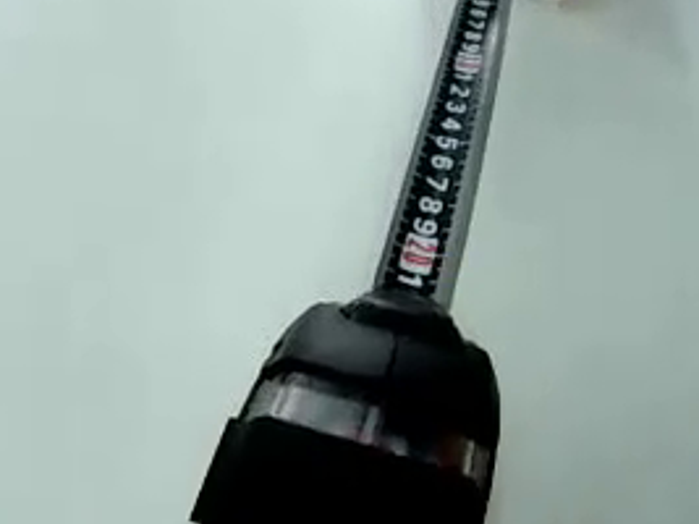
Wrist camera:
Between point (48, 218) and point (661, 79), the lens is nearest to point (48, 218).
Seen from the camera, point (540, 318) lies further off than point (32, 436) by about 2.8 centimeters.
The estimated depth of point (181, 129) from the camera is 21.9 centimeters.
The distance between the lens and point (383, 451) is 7.4 centimeters.
